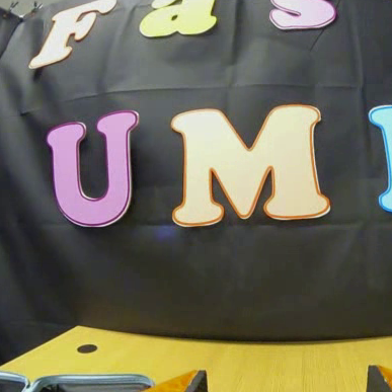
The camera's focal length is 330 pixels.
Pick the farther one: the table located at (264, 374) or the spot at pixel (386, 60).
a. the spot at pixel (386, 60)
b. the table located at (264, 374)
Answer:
a. the spot at pixel (386, 60)
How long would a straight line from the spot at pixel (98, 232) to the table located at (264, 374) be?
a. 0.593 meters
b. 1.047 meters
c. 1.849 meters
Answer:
a. 0.593 meters
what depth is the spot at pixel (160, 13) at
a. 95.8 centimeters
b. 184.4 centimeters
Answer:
a. 95.8 centimeters
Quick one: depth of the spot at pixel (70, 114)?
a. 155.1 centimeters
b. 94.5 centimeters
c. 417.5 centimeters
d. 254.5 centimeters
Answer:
b. 94.5 centimeters
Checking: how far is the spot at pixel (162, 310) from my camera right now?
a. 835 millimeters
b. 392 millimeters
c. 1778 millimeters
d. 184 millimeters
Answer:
a. 835 millimeters
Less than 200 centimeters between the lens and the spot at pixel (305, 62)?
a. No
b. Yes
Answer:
b. Yes
